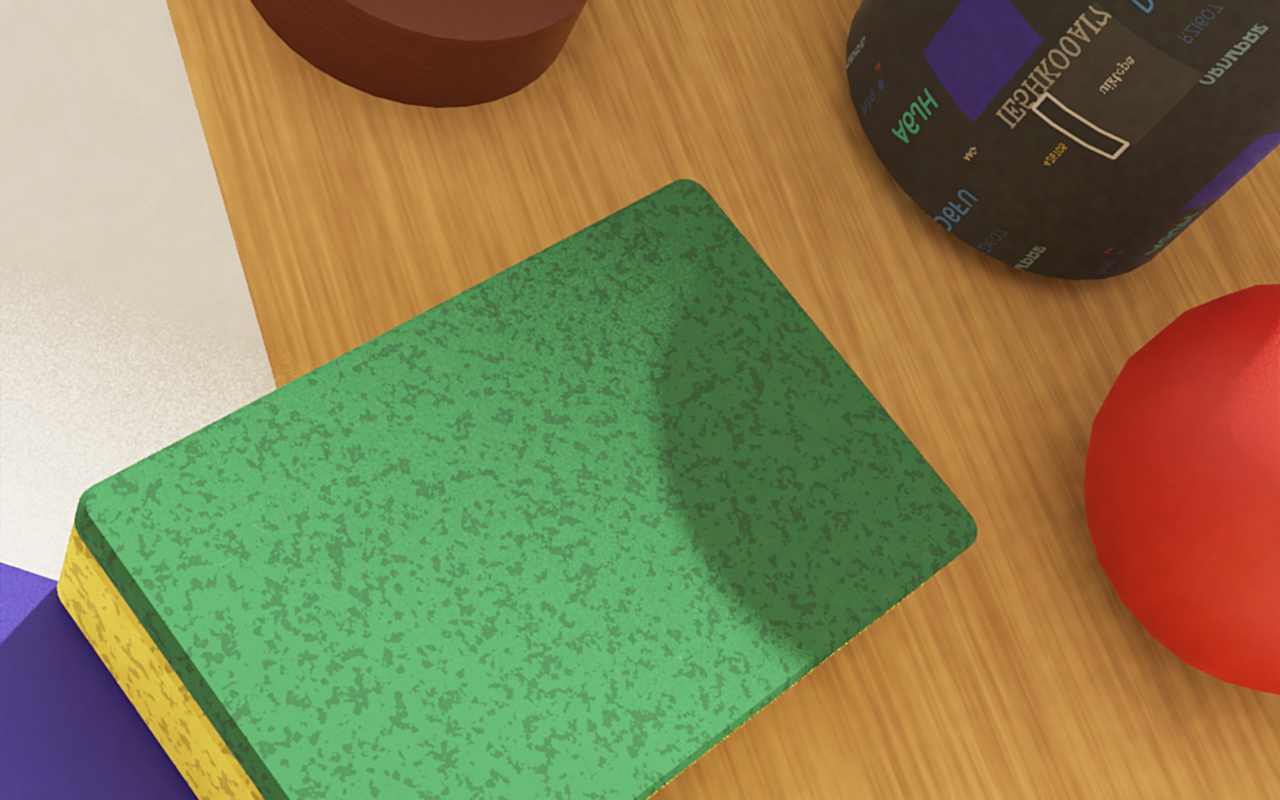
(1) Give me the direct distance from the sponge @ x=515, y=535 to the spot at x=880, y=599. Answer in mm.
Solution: 56 millimetres
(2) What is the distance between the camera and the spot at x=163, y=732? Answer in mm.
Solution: 246 millimetres
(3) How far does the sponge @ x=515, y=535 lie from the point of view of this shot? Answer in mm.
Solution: 252 millimetres
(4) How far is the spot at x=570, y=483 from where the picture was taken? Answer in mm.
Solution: 259 millimetres
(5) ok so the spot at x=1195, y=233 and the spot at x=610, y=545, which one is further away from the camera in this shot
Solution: The spot at x=1195, y=233
